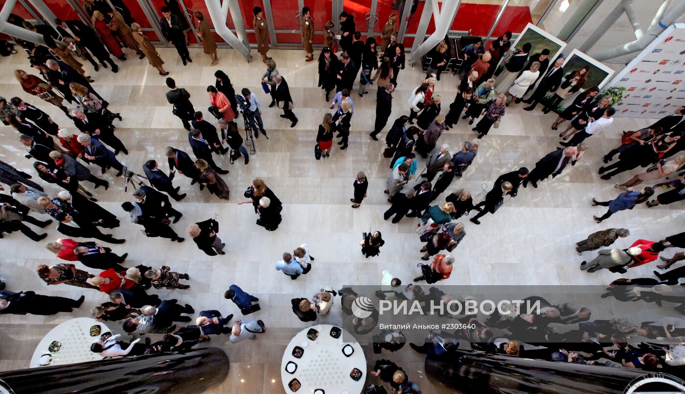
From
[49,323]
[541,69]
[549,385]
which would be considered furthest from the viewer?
[541,69]

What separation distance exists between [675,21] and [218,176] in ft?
34.2

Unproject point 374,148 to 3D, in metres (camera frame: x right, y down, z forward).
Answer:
(0.81, -1.23, 8.46)

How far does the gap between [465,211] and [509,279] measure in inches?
71.6

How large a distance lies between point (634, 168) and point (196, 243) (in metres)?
10.2

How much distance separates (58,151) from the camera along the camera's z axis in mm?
6309

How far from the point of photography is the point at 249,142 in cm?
832

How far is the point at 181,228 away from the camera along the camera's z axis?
7227 mm

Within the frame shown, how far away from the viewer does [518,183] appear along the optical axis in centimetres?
682

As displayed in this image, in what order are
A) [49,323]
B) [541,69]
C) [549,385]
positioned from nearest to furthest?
[549,385]
[49,323]
[541,69]

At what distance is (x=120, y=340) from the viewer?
5.44m

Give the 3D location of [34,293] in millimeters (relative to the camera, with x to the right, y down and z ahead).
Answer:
(-5232, 1642, 5703)

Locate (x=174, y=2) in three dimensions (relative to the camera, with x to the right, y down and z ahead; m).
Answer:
(-4.47, -5.16, 8.94)

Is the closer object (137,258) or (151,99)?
(137,258)

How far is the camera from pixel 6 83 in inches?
352

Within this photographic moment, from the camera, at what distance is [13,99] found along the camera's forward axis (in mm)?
6605

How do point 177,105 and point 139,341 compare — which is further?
point 177,105

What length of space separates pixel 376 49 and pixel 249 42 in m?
3.85

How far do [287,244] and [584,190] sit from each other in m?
7.21

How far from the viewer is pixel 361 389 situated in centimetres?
532

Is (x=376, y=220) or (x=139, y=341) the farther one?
(x=376, y=220)

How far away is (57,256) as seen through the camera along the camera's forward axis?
542cm

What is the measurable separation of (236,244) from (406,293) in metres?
3.64
